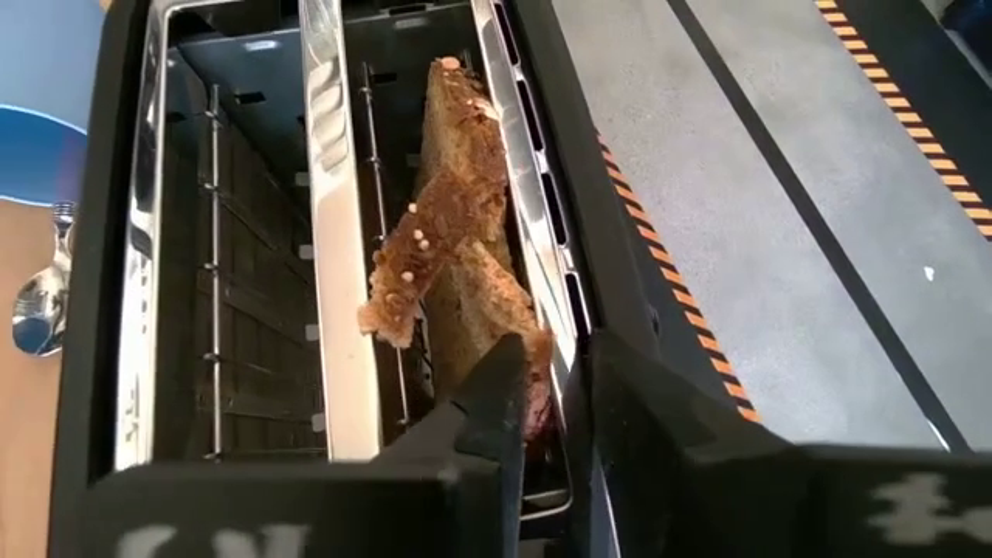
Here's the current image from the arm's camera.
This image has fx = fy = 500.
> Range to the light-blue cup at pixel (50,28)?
0.244 m.
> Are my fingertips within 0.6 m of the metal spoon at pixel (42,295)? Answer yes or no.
Yes.
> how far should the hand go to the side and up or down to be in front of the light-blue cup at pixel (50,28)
Left by 0.228 m; up by 0.083 m.
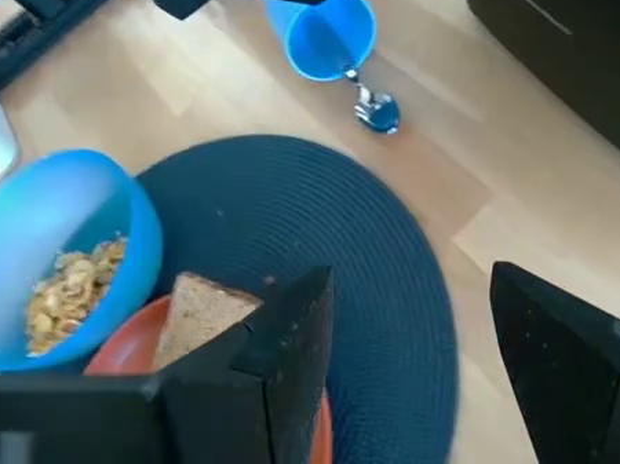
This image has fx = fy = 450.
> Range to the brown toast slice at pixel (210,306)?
0.301 m.
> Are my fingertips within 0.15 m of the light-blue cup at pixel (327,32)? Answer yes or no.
No.
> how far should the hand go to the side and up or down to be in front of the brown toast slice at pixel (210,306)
Left by 0.114 m; down by 0.108 m.
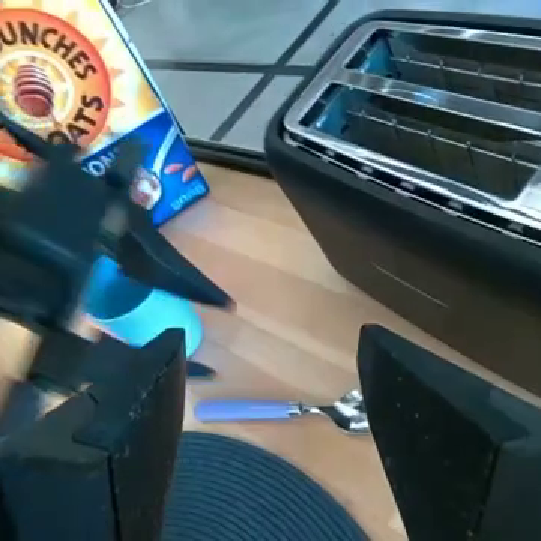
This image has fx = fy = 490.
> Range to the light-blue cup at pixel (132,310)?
0.370 m.
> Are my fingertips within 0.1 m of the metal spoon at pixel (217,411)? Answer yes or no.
No.
